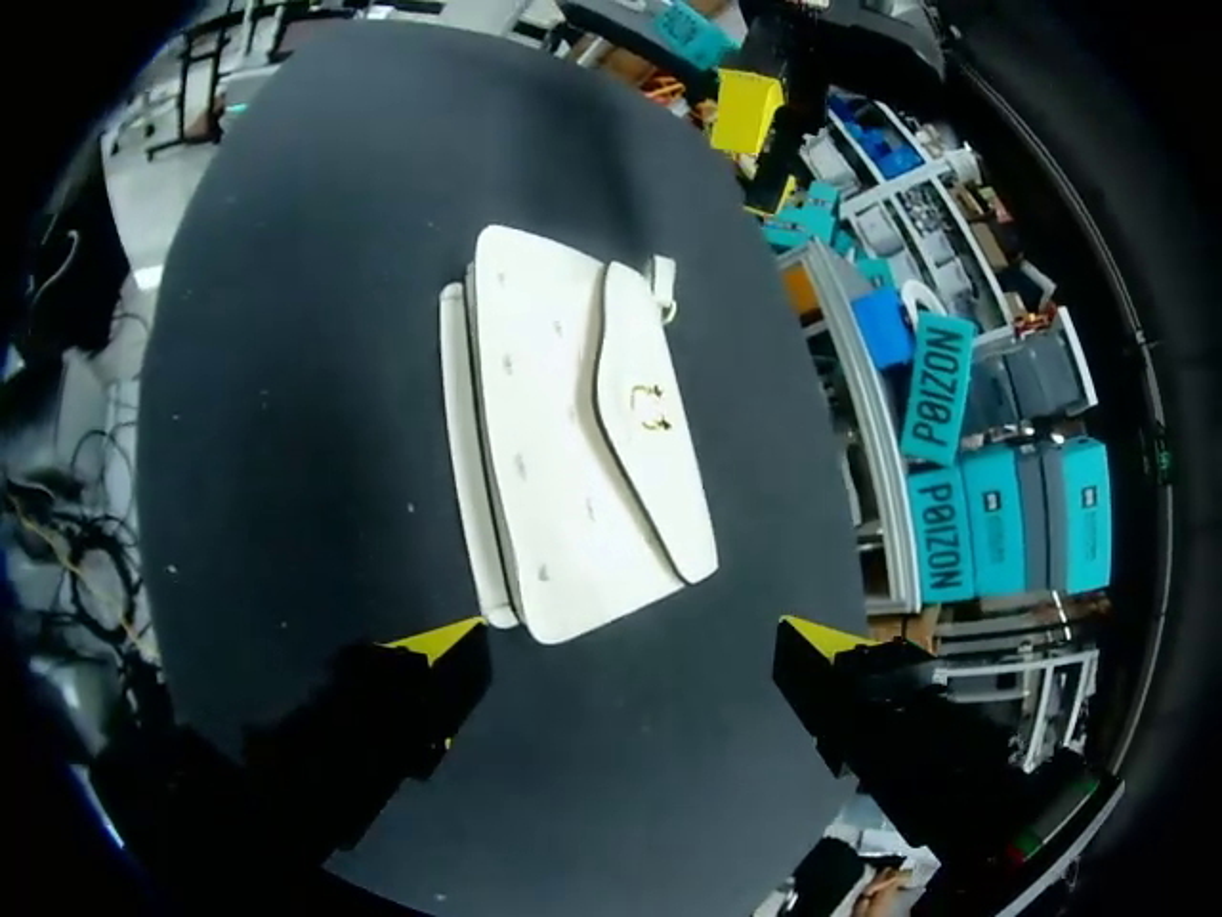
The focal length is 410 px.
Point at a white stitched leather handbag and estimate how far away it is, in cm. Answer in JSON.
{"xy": [583, 511], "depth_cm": 17.8}
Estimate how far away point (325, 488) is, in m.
0.151
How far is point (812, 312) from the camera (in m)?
1.701
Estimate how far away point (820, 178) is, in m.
2.162
